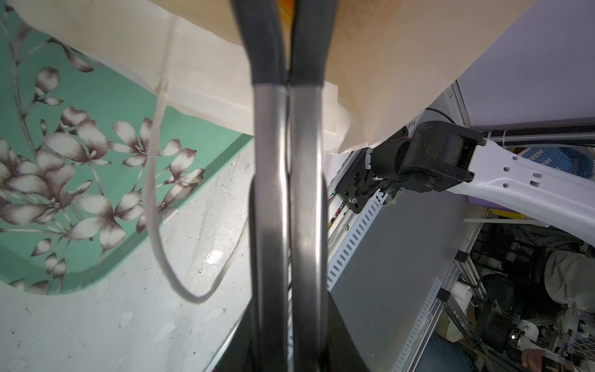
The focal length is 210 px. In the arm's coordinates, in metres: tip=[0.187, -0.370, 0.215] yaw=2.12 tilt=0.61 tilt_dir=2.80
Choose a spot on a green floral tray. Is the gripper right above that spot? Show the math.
Green floral tray: pixel (75, 123)
Going straight down, the gripper lands at: (215, 212)
Gap right in the image ≈ -0.121 m
Gap up in the image ≈ 0.093 m
Image right, in the arm's axes = (cos(yaw), sin(yaw)) = (cos(2.12), sin(2.12)) = (-0.522, 0.853)
Image up, in the arm's axes = (-sin(yaw), cos(yaw)) = (-0.853, -0.522)
Move = gap right × image right + gap up × image up = -0.121 × (-0.522, 0.853) + 0.093 × (-0.853, -0.522) = (-0.016, -0.152) m
New position = tip + move = (0.187, -0.370) + (-0.016, -0.152) = (0.171, -0.522) m
Distance to move = √((-0.016)² + (-0.152)²) = 0.153 m
Lined up (within 0.02 m)? 0.153 ≥ 0.02, so no
